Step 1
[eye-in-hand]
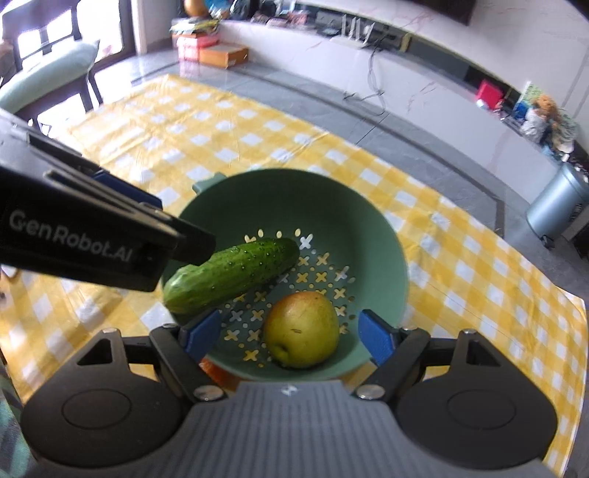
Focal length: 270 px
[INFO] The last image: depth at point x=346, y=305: 26.8 cm.
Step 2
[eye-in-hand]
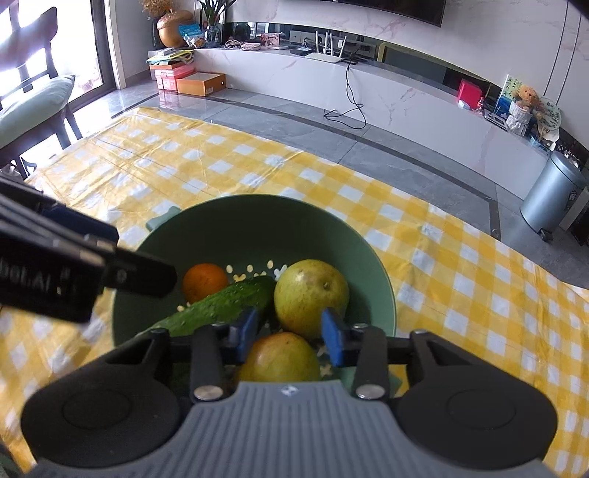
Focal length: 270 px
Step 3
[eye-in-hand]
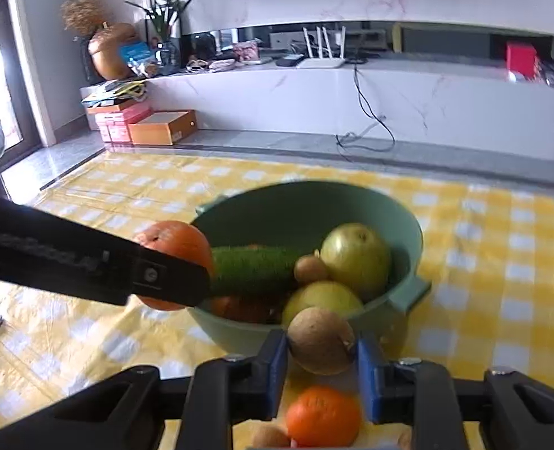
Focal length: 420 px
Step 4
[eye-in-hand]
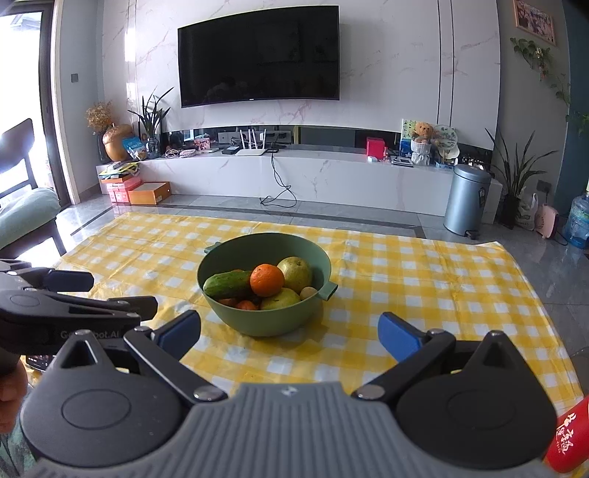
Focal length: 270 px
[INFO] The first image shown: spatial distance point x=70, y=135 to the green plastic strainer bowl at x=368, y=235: 58.5 cm.
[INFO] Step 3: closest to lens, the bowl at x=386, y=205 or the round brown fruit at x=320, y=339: The round brown fruit.
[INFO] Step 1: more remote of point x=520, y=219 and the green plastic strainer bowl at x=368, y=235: Point x=520, y=219.
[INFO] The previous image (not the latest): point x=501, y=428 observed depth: 6.5 cm.
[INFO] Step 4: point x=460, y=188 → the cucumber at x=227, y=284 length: 148.7 cm.
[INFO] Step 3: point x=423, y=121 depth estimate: 158.1 cm.
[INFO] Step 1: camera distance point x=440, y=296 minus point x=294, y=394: 23.2 cm.
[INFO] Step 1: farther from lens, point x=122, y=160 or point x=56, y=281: Point x=122, y=160.
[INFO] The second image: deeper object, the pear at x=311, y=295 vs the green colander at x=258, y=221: The green colander.
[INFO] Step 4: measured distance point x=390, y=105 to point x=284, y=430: 194.3 cm.
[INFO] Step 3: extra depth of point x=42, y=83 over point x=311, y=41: 49.7 cm.
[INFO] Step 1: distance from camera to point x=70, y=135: 39.6 cm.
